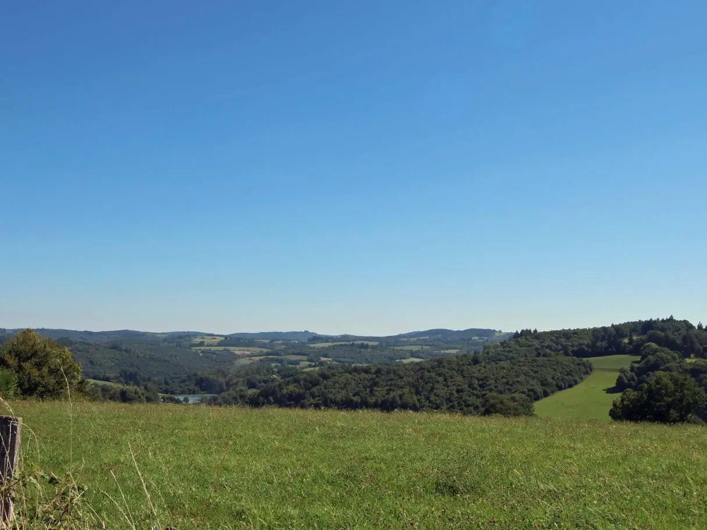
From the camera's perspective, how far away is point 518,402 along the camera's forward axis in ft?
140

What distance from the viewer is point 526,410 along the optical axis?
39.9 meters

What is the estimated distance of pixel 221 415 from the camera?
21.8 m

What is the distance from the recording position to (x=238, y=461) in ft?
41.1

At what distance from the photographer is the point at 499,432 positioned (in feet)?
56.7

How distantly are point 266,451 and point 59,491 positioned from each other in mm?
10240

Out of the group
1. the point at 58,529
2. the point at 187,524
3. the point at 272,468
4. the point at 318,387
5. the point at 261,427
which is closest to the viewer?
the point at 58,529

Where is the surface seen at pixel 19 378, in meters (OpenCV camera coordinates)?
(-18.88, 6.43, 30.81)

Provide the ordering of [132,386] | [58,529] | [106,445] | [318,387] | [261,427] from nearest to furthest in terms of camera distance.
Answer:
1. [58,529]
2. [106,445]
3. [261,427]
4. [132,386]
5. [318,387]

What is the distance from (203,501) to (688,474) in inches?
368

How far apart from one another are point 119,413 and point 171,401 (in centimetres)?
1162

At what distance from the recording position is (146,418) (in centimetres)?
2033

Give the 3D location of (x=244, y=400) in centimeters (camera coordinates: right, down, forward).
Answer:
(-1076, 1338, 5377)

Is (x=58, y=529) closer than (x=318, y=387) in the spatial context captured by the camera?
Yes

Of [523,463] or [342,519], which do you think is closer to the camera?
[342,519]

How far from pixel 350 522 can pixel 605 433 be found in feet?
42.3

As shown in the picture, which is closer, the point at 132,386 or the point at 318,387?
the point at 132,386

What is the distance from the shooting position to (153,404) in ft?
87.9

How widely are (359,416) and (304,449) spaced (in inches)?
336

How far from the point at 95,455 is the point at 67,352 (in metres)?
24.8

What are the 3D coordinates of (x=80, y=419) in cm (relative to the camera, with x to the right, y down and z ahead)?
(-991, 564, 1981)

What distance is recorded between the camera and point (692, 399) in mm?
26012

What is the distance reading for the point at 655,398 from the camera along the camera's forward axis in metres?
26.9
